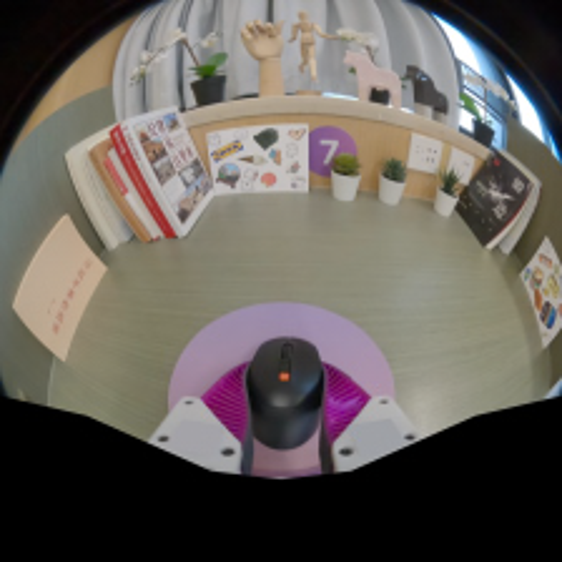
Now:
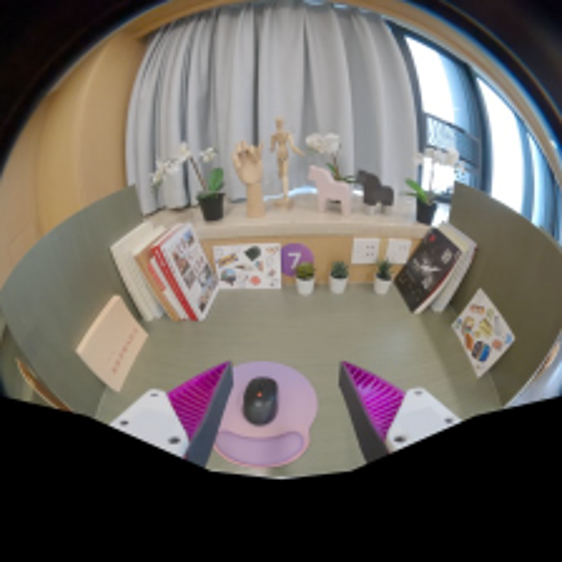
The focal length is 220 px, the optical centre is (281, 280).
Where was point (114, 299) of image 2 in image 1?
[60, 222]
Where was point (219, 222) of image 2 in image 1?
[218, 103]
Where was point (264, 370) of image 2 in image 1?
[288, 320]
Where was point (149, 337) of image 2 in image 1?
[108, 272]
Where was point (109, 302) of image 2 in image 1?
[54, 227]
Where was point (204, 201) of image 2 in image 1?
[198, 84]
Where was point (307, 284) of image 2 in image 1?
[349, 183]
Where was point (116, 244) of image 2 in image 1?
[73, 149]
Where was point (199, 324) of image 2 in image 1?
[179, 243]
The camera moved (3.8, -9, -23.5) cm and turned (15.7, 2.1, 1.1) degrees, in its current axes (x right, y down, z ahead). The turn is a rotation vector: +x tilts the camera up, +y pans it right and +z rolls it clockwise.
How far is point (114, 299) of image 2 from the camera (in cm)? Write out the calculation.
Same point in image 1: (60, 222)
Lens distortion: too large to triangulate
Depth by eye ≈ 45.8 cm
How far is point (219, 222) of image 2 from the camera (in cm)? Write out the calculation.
Same point in image 1: (218, 103)
Lens distortion: too large to triangulate
Depth by eye ≈ 67.3 cm
